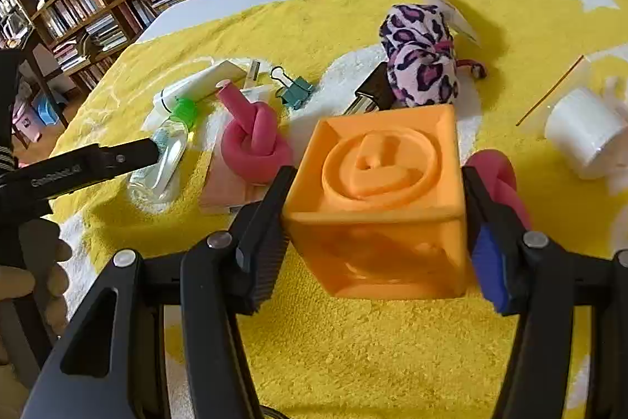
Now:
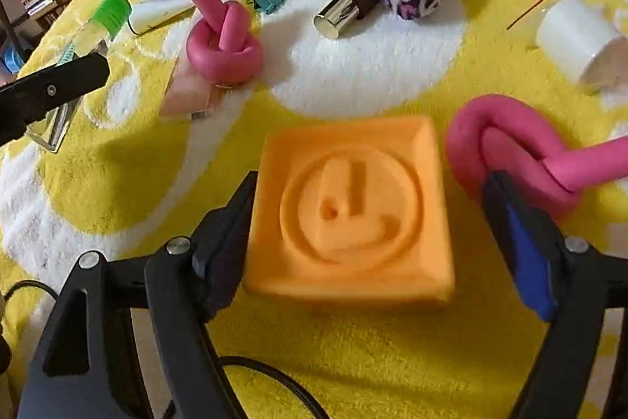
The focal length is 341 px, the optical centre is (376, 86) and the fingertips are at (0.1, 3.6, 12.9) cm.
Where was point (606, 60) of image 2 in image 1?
[610, 153]
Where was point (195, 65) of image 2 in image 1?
[229, 163]
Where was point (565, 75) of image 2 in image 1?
[572, 165]
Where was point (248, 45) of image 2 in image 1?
[278, 146]
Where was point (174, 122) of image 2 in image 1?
[213, 214]
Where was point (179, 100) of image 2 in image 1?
[216, 194]
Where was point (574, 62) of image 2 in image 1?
[580, 154]
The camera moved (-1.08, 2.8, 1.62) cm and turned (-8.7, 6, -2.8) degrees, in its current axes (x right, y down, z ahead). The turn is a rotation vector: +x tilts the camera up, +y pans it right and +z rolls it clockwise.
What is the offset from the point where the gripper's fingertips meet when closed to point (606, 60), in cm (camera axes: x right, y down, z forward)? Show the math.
Same point in image 1: (610, 153)
Lens distortion: significant, but it mostly cancels in the depth
With the camera's turn undone = (610, 153) rotated by (8.7, -6, 2.8) degrees = (555, 107)
Shift in x = 555 − 606 = -51 px
Pixels from centre = 555 − 376 = 179 px
Depth = (focal length × move right − pixels from centre × move ahead) / shift = (341 × (-1.08) − 179 × 1.62) / (-51) = (-368.28 − 289.98) / (-51) = -658.26 / (-51) = 12.9 cm
Right of the camera ≈ 10.5 cm
Down from the camera ≈ -1.2 cm
From the fingertips = (right, down, depth) − fingertips = (10.5, -1.2, 12.9) − (0.1, 3.6, 12.9) = (10.4, -4.8, 0.0) cm
If I closed now, would that point be between the fingertips? no
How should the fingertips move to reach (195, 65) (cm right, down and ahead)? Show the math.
Same point in image 1: (229, 163)
Lens distortion: too large to triangulate
Depth ≈ 17.3 cm
Right of the camera ≈ -10.3 cm
Down from the camera ≈ -1.2 cm
From the fingertips = (right, down, depth) − fingertips = (-10.3, -1.2, 17.3) − (0.1, 3.6, 12.9) = (-10.4, -4.8, 4.4) cm
If I closed now, would that point be between the fingertips? no
